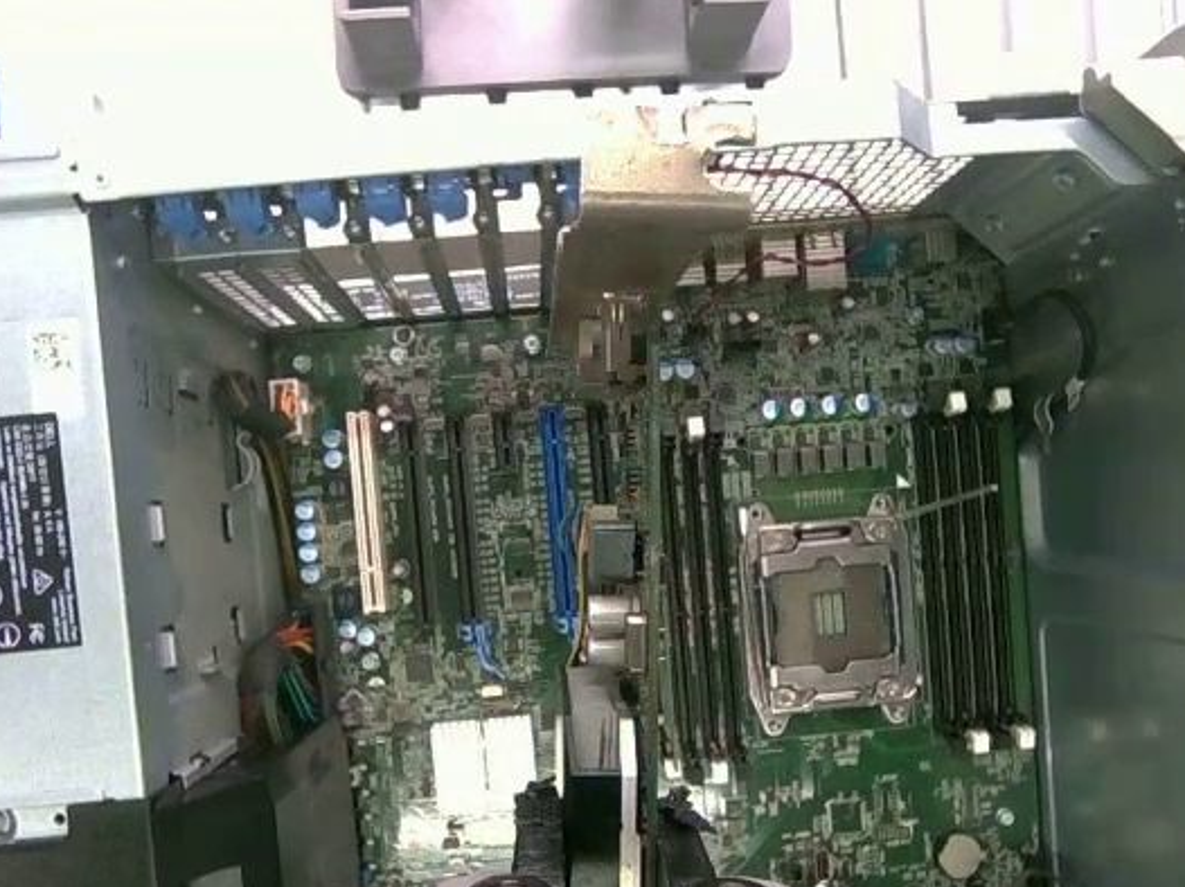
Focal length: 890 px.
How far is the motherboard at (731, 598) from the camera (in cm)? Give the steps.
Real span ≈ 31.2 cm
Edge pixels: (318, 637), (1022, 571)
Span in pixels = √((1022 − 318)² + (637 − 571)²) = 707 px
Depth = focal length × real span / span in pixels = 890 × 31.2 / 707 = 39.3 cm
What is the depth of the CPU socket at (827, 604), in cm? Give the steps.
Real span ≈ 8.2 cm
Edge pixels: (821, 524), (836, 708)
Span in pixels = √((836 − 821)² + (708 − 524)²) = 185 px
Depth = focal length × real span / span in pixels = 890 × 8.2 / 185 = 39.4 cm
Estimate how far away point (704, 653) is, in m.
0.391
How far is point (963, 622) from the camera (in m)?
0.394
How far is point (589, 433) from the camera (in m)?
0.387
